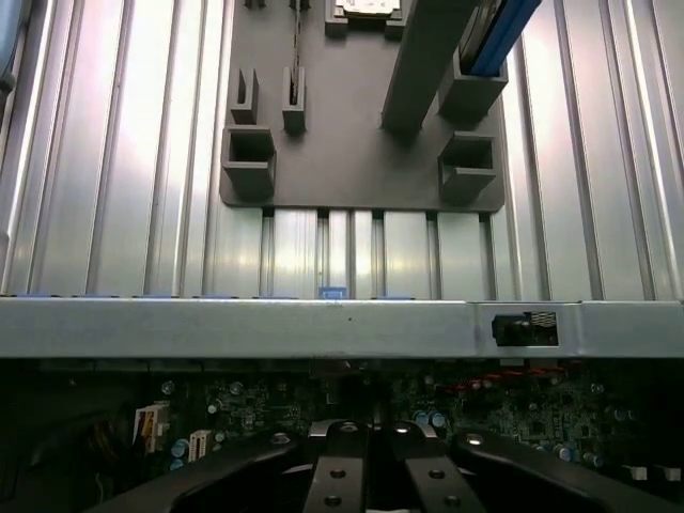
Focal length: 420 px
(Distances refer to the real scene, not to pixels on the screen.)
direct distance the spot at (622, 26)–the spot at (447, 245): 26 cm
the spot at (521, 107) depth estimate: 34 cm
camera depth of the spot at (592, 290): 30 cm
foreground pick, the spot at (525, 403) vs the spot at (622, 26): the spot at (525, 403)
the spot at (641, 436) distance to camera: 26 cm
range to the spot at (655, 128): 33 cm
